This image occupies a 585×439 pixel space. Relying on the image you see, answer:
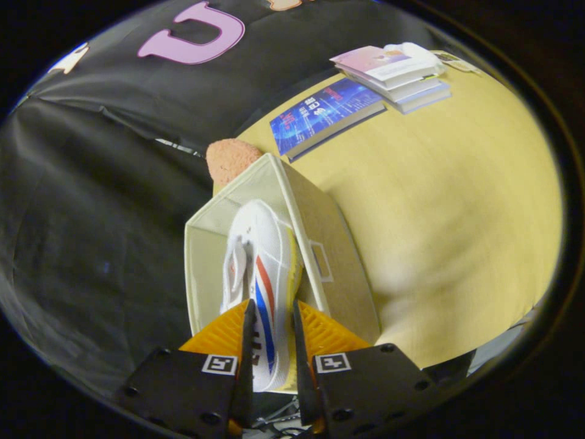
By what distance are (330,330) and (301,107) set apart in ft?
1.693

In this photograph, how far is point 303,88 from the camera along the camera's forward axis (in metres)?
0.574

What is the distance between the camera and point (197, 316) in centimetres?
20.9

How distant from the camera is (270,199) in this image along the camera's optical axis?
0.854ft

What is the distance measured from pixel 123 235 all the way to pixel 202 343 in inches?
21.41

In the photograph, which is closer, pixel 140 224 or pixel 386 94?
pixel 386 94

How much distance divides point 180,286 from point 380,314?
1.780 ft

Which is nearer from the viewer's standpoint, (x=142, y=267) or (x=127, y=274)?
(x=127, y=274)

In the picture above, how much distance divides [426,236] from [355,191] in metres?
0.142

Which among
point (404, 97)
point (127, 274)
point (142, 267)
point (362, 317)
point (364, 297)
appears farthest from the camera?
point (142, 267)

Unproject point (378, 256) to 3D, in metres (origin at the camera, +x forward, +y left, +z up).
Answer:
(0.264, -0.125, -0.060)

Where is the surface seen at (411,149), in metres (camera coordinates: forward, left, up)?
(0.276, -0.202, 0.136)

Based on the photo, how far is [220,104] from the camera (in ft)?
1.906

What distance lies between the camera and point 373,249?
0.273m

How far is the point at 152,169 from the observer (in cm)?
55.1

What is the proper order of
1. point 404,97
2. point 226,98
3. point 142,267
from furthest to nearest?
1. point 226,98
2. point 142,267
3. point 404,97

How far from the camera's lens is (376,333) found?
7.90 inches

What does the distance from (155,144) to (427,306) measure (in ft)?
3.058

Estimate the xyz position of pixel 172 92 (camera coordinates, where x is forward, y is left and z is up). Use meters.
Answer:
(0.461, 0.402, 0.522)

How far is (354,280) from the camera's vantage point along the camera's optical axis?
0.696ft

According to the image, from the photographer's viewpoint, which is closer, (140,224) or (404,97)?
(404,97)

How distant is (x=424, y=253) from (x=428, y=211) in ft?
0.223

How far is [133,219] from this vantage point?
0.452 metres
